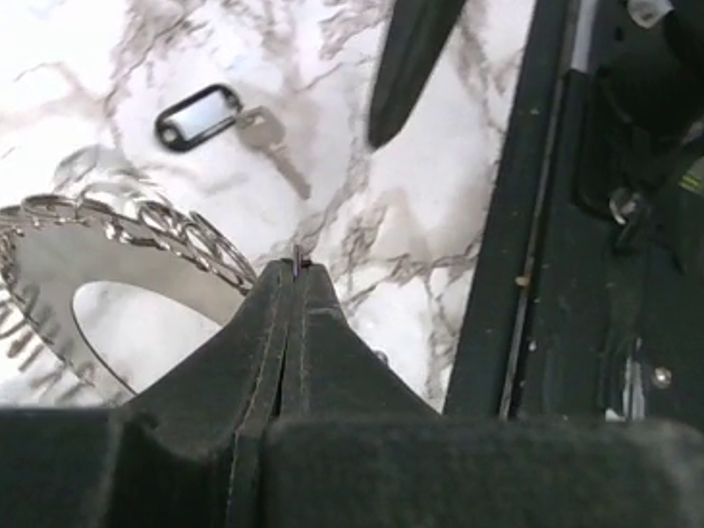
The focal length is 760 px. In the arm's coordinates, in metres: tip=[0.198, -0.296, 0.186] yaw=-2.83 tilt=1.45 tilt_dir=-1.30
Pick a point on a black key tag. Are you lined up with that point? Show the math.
Black key tag: pixel (205, 112)
Spot straight below the gripper: (158, 463)
Error right in the picture ≈ 0.002 m
Error up in the picture ≈ 0.163 m
Picture right, in the arm's axes = (cos(yaw), sin(yaw)) = (cos(-2.83), sin(-2.83)) = (-0.952, -0.307)
Picture up, in the arm's axes = (-sin(yaw), cos(yaw)) = (0.307, -0.952)
Move = error right × picture right + error up × picture up = 0.002 × (-0.952, -0.307) + 0.163 × (0.307, -0.952) = (0.048, -0.156) m
New position = tip + move = (0.198, -0.296) + (0.048, -0.156) = (0.246, -0.452) m
Distance to move = √(0.048² + (-0.156)²) = 0.163 m
Lined up (within 0.02 m)? 0.163 ≥ 0.02, so no
